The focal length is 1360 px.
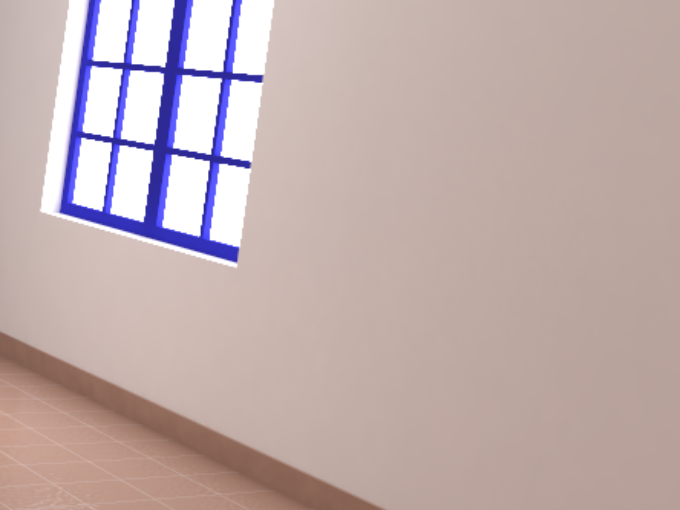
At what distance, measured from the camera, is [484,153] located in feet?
13.4

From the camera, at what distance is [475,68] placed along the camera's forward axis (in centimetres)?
414

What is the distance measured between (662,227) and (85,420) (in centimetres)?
285

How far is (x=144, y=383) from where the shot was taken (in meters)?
5.64

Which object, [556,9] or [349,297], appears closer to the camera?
[556,9]

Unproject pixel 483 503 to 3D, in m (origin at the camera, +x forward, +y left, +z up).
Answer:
(4.01, -0.42, -0.72)

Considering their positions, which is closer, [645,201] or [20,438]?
[645,201]

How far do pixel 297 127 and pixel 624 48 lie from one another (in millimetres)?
1551

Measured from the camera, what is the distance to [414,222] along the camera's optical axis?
4340 millimetres

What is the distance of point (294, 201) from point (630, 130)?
1.58m

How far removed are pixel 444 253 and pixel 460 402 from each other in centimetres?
46

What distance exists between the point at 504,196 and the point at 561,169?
24 centimetres

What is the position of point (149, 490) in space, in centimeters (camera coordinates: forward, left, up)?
(466, 62, -77)

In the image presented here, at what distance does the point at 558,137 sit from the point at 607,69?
10.0 inches

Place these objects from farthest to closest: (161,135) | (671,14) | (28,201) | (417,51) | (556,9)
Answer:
1. (28,201)
2. (161,135)
3. (417,51)
4. (556,9)
5. (671,14)

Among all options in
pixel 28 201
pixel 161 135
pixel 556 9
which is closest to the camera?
pixel 556 9

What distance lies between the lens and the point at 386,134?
4480mm

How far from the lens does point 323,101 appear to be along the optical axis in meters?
4.77

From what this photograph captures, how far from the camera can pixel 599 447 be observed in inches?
144

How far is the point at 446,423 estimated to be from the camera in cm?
416

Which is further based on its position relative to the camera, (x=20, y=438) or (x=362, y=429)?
(x=20, y=438)

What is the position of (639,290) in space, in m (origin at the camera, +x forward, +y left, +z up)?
(3.57, -0.79, -0.10)

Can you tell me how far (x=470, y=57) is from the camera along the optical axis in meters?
4.16
